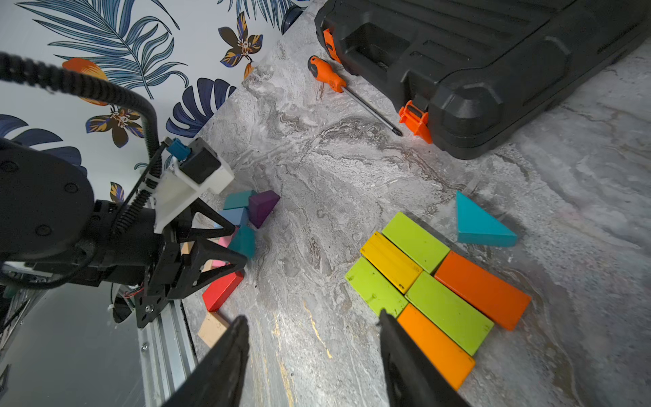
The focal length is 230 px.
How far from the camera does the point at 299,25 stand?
597 millimetres

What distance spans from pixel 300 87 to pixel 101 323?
1.848 feet

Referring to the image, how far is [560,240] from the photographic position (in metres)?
0.192

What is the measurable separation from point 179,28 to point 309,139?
0.438 meters

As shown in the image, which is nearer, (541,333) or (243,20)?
(541,333)

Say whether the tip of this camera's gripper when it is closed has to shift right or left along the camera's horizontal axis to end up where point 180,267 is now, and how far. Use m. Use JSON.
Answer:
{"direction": "left", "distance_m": 0.147}

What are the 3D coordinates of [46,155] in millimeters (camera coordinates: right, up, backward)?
(-177, 26, -150)

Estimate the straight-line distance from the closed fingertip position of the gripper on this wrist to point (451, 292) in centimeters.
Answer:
16.1

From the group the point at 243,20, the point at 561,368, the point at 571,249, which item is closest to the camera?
the point at 561,368

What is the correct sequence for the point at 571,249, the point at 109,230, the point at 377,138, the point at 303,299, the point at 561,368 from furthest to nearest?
the point at 377,138, the point at 303,299, the point at 109,230, the point at 571,249, the point at 561,368

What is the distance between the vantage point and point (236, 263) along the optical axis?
290mm

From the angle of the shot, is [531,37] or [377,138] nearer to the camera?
[531,37]

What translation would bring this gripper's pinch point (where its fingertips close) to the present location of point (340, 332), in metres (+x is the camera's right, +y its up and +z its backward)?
(0.025, -0.080, -0.143)

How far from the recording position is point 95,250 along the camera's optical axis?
0.676 feet

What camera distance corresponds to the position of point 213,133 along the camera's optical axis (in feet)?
1.813

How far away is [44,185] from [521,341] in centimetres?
36.0

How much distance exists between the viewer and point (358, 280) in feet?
0.782

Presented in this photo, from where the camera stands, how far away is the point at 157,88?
0.556 meters

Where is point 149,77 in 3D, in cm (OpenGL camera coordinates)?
(-39.2, 26.7, -53.9)

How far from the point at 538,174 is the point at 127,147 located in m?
0.779

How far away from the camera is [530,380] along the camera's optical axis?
6.58 inches

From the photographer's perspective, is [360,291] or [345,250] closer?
[360,291]

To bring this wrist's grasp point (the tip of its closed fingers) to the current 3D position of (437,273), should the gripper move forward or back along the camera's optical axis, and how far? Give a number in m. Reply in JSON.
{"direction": "forward", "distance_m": 0.116}

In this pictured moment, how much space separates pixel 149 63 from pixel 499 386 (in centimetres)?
76.3

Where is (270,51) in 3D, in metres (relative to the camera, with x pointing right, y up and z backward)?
(-0.121, 0.367, -0.608)

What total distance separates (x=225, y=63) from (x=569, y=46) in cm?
66.4

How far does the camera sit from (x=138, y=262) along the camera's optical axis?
0.235m
